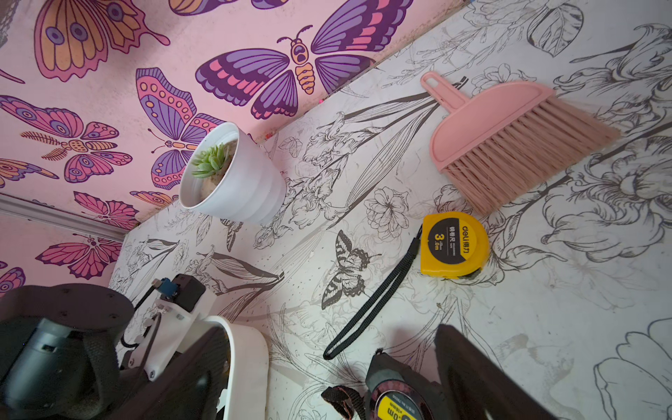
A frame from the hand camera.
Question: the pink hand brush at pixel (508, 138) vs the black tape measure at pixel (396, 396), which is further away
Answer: pink hand brush

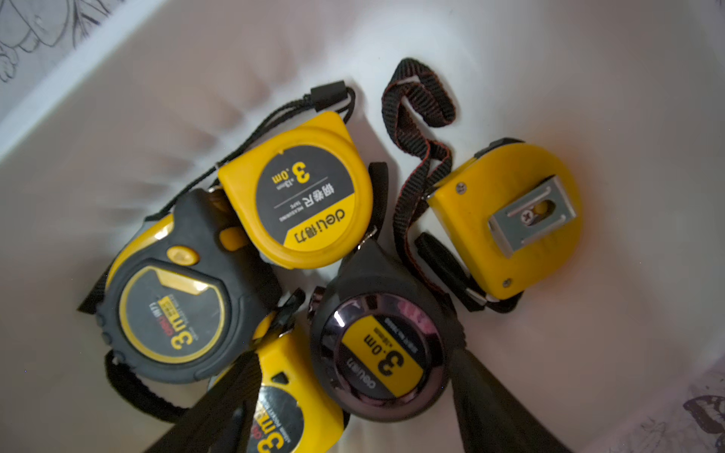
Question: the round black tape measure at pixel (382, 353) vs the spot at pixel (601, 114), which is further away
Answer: spot at pixel (601, 114)

